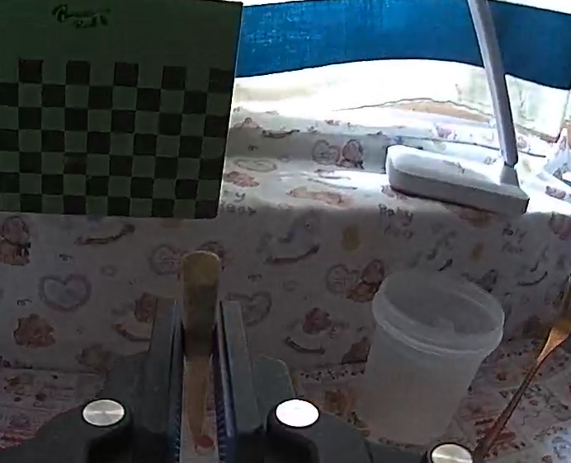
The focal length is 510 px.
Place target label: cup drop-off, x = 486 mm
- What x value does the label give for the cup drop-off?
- 486 mm
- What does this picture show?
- A dark gripper holds a wooden stick-like object over a patterned cloth, with a translucent cup, a checkered board and a white stand nearby.
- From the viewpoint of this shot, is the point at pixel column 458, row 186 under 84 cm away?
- Yes
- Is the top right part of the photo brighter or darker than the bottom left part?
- Brighter
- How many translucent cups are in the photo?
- There is one translucent cup.
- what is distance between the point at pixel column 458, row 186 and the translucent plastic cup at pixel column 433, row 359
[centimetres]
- Approximately 15.7 cm
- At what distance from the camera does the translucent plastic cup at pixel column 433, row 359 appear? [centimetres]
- Approximately 31.3 cm
